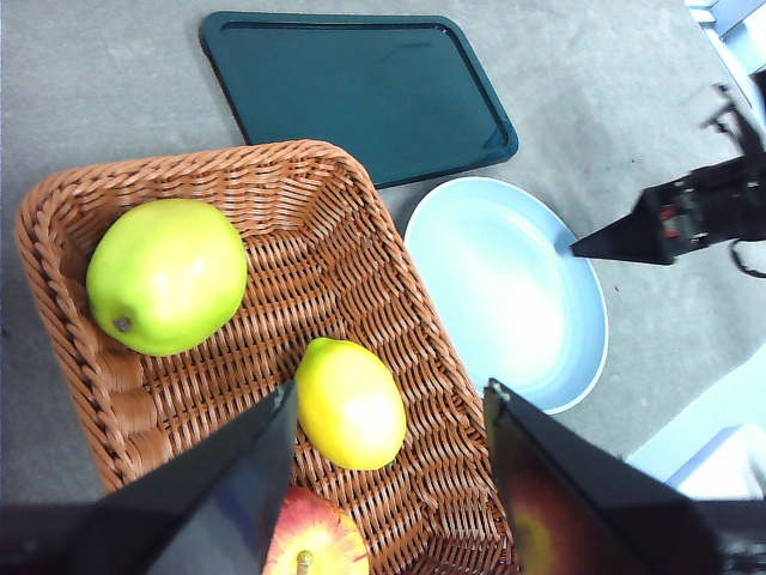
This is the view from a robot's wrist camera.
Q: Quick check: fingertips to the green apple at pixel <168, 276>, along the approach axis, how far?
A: 12.5 centimetres
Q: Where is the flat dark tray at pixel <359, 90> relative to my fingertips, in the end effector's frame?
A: left by 2.8 centimetres, up by 6.7 centimetres and forward by 38.2 centimetres
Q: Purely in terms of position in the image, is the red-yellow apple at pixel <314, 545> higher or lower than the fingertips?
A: lower
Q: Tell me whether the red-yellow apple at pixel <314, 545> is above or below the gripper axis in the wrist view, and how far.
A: down by 11.9 centimetres
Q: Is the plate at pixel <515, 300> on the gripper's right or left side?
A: right
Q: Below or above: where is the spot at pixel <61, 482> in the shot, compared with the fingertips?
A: below
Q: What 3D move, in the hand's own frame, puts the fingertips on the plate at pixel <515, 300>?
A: right by 10.6 centimetres, down by 10.2 centimetres and forward by 32.0 centimetres
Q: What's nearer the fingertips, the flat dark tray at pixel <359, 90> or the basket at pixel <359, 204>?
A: the basket
